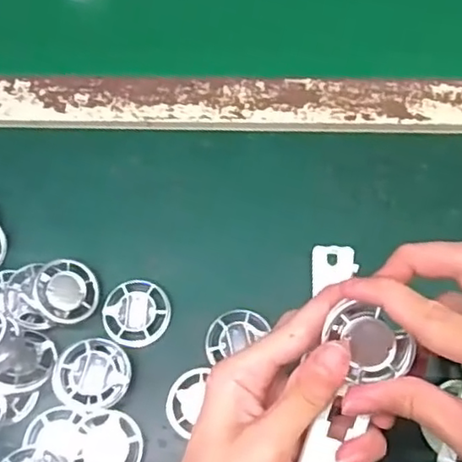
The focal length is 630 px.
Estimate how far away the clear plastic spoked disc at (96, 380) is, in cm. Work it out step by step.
Edges: (51, 378), (132, 377)
True size ~ 4.6 cm
Apparent size = sqrt((132 - 51)**2 + (378 - 377)**2) = 81 px
Depth = focal length * true size / apparent size = 630 * 4.6 / 81 = 35.8 cm
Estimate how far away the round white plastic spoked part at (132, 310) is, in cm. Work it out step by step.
Edges: (101, 314), (171, 314)
True size ~ 4.2 cm
Apparent size = 171 - 101 = 70 px
Depth = focal length * true size / apparent size = 630 * 4.2 / 70 = 37.8 cm
